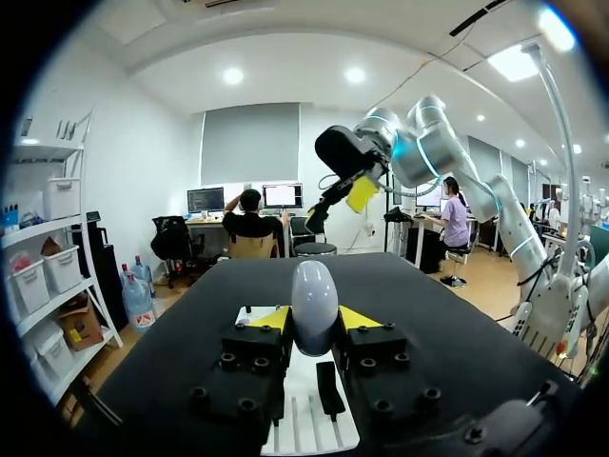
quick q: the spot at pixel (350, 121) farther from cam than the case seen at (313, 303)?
Yes
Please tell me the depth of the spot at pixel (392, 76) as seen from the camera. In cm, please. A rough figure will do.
173 cm
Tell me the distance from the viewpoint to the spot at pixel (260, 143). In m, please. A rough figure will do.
2.66 m
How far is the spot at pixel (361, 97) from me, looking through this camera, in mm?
2392 mm
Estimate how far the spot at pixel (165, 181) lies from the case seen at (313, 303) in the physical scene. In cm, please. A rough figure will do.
293 cm
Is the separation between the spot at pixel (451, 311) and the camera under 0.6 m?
Yes
